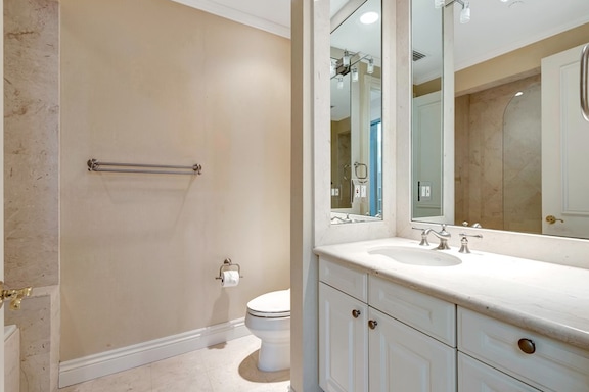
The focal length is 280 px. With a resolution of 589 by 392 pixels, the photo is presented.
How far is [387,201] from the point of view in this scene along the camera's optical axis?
1723 mm

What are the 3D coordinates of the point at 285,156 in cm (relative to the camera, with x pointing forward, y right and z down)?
(247, -7, -35)

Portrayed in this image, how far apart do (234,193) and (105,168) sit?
2.80 ft

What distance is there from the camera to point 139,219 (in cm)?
194

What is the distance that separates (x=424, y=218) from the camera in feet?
5.27

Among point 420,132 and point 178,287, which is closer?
point 420,132

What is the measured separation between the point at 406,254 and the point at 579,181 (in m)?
0.75

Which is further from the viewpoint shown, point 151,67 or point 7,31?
point 151,67

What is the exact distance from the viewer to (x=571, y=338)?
0.57 m

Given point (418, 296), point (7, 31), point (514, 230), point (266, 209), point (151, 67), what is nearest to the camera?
point (418, 296)

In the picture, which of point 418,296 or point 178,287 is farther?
point 178,287

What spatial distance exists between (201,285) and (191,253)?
0.84ft

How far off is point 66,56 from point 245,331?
224 cm

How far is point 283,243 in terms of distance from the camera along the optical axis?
2476 millimetres

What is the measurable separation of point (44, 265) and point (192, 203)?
0.87 m

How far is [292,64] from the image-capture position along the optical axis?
58.5 inches

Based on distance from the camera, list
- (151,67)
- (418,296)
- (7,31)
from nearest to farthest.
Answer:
(418,296), (7,31), (151,67)

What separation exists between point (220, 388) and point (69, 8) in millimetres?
2460

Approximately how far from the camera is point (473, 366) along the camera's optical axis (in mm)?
759

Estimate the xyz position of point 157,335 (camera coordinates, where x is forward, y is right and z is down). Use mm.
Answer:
(1995, -946, 972)

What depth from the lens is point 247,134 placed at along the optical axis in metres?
2.30

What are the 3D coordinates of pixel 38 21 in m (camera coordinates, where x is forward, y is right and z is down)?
(1.62, -1.43, -0.98)

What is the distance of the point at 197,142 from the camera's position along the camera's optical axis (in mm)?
2110
